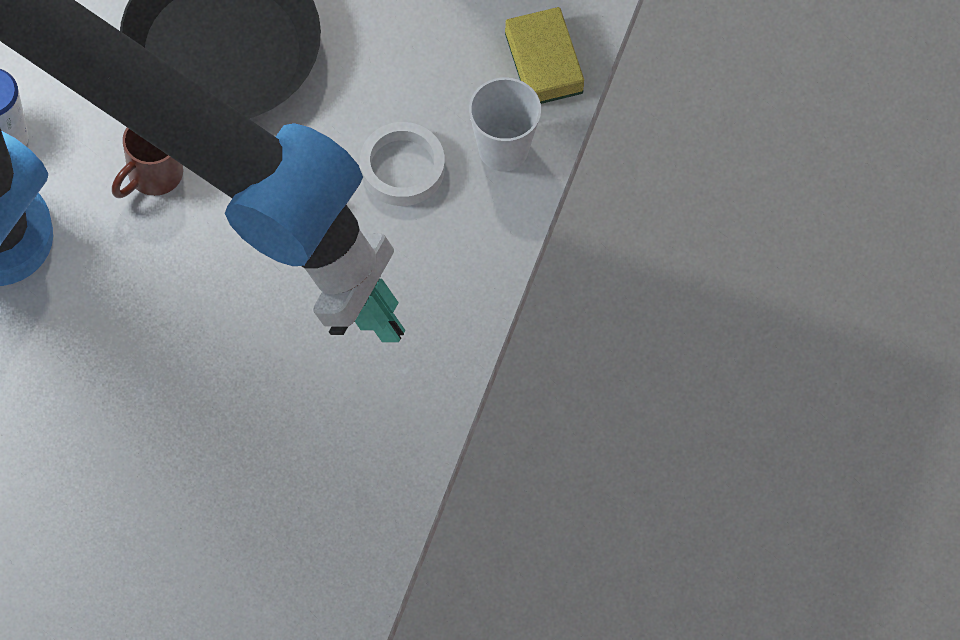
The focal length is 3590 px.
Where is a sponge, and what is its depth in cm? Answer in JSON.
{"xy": [545, 54], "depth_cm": 428.2}
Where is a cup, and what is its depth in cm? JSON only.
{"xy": [504, 121], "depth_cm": 426.0}
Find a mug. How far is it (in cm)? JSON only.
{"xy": [146, 168], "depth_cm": 417.1}
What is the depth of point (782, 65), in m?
5.268
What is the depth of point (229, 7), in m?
4.338
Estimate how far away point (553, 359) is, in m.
5.061
